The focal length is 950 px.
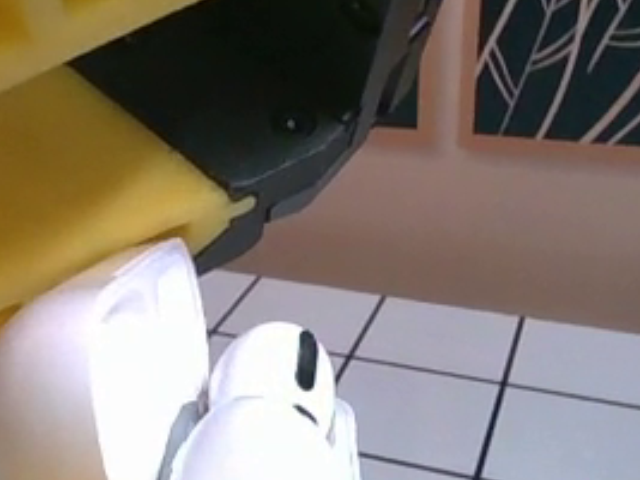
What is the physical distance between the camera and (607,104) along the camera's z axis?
688 millimetres

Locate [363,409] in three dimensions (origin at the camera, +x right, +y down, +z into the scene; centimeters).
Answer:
(2.5, 10.2, 58.3)

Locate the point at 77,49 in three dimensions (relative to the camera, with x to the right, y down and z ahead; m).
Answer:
(-0.019, -0.015, 0.073)

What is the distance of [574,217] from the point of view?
2.375ft

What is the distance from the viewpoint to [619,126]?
691 millimetres

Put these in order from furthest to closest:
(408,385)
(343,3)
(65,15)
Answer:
(408,385) > (343,3) > (65,15)

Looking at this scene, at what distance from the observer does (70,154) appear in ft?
0.387

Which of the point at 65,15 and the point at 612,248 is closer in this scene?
the point at 65,15

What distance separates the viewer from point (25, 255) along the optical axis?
0.111 m

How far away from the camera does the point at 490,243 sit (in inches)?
29.50

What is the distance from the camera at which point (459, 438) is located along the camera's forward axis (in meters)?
0.559

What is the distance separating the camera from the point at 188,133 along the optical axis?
12.1 cm

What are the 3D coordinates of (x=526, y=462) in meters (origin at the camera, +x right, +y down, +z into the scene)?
(0.112, 0.122, 0.539)

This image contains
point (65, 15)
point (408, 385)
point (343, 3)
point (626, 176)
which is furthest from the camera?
point (626, 176)

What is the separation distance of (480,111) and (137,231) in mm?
623

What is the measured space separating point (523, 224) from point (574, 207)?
0.038m

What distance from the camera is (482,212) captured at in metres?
0.742

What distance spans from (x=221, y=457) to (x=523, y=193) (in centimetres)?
67.0

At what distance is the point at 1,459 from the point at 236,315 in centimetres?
61.8

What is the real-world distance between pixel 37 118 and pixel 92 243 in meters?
0.019

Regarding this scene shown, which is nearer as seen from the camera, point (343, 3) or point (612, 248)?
point (343, 3)

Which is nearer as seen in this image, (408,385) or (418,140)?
(408,385)

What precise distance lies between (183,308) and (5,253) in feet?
0.078
